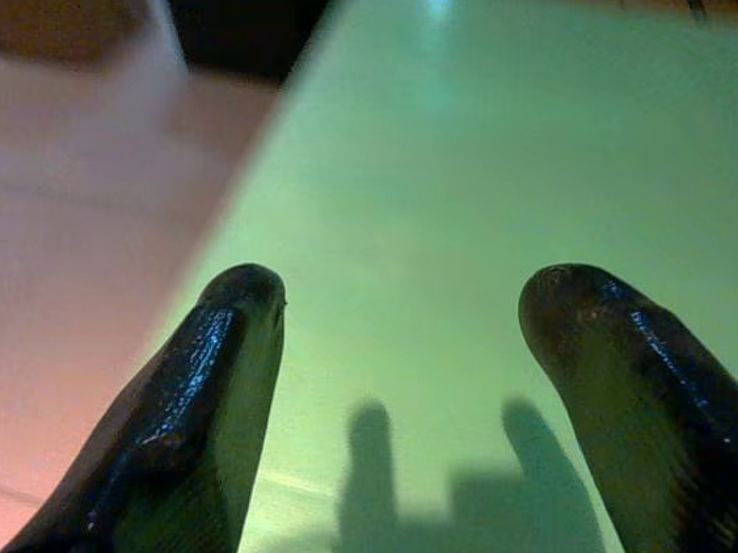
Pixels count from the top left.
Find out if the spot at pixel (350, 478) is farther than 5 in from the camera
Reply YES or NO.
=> YES
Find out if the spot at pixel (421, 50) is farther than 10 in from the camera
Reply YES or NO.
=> YES
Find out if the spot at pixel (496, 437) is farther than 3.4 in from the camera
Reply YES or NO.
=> YES
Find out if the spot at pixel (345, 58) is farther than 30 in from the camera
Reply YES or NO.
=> NO
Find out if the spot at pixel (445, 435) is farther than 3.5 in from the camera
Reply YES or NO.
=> YES
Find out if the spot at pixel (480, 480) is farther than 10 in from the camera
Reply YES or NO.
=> NO
